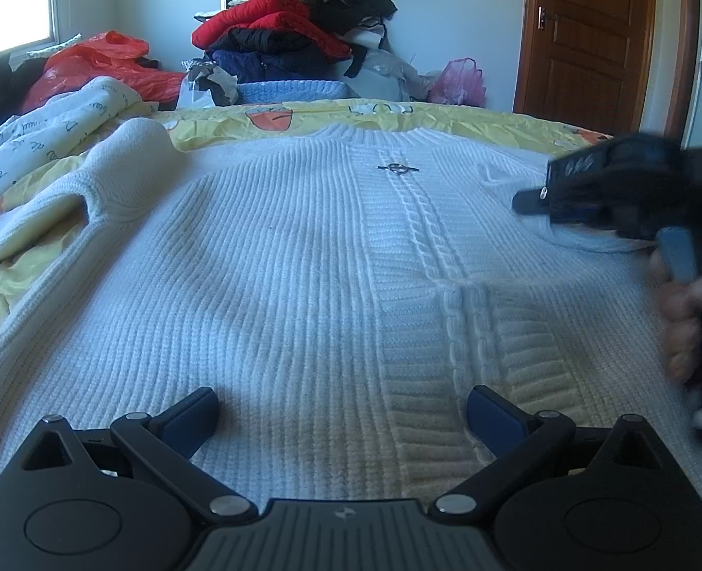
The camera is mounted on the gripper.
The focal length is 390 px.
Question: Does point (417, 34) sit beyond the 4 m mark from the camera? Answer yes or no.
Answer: no

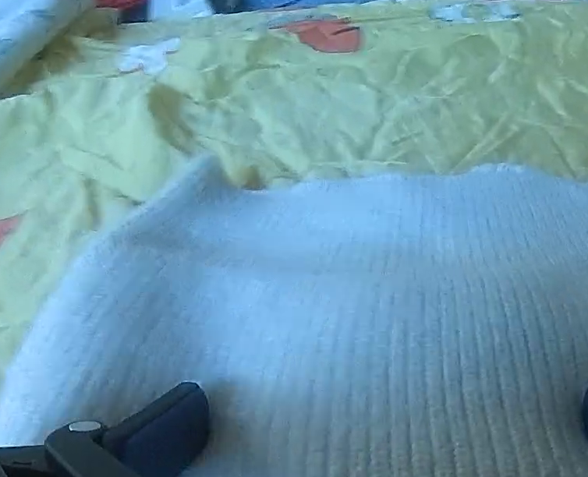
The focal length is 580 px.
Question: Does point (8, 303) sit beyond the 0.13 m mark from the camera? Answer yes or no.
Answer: yes

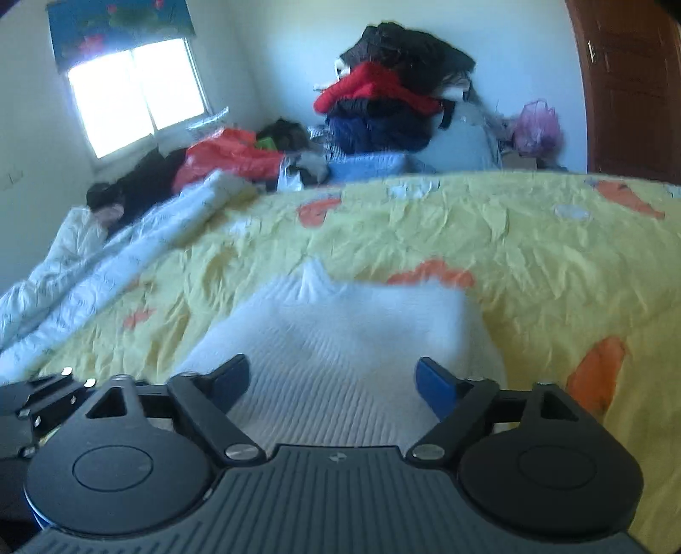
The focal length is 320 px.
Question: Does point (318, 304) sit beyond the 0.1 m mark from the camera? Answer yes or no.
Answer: yes

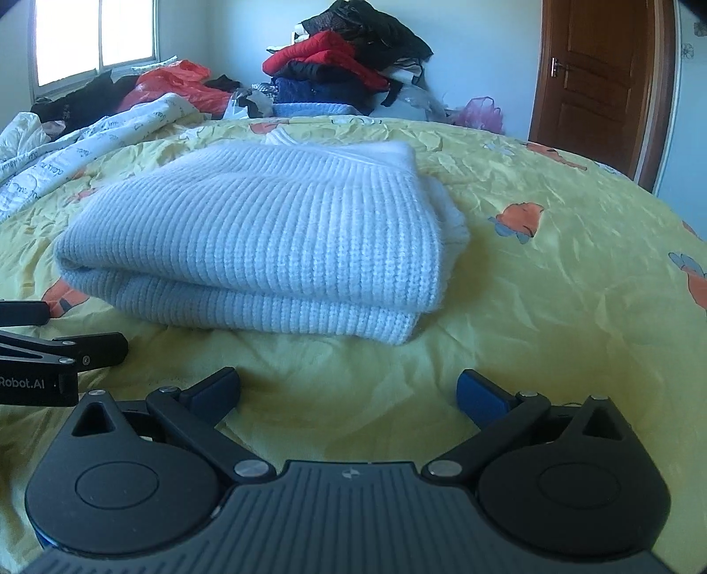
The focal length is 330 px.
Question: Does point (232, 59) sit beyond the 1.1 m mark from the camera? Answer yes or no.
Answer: yes

